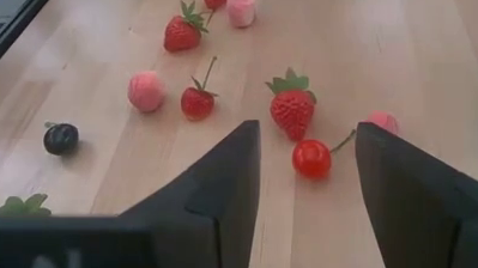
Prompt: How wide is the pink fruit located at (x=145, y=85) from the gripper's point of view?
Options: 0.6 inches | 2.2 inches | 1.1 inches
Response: 1.1 inches

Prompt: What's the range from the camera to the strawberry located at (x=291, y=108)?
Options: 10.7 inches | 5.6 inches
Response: 10.7 inches

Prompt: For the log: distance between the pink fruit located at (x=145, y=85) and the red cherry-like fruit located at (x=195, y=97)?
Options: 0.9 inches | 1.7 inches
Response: 1.7 inches

